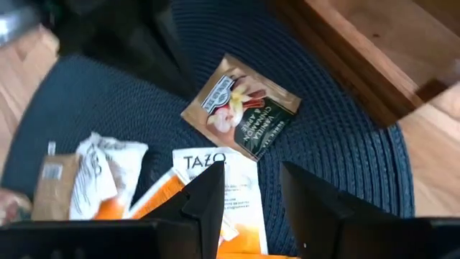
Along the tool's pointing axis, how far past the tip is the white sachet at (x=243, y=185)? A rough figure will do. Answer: That'd be 2 inches.
